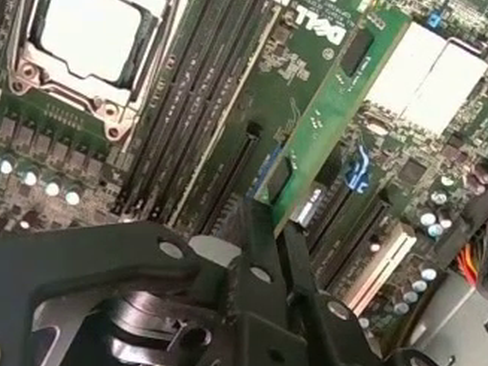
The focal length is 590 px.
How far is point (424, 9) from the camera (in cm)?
27.8
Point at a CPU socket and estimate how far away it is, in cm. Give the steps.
Location: (100, 11)
Edges: (18, 7), (167, 50)
Size in the image = √((167 - 18)² + (50 - 7)²) = 155 px
Physical size ≈ 7.6 cm
Depth = focal length × physical size / size in the image = 590 × 7.6 / 155 = 28.9 cm
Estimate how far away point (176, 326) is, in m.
0.118
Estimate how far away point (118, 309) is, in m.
0.112
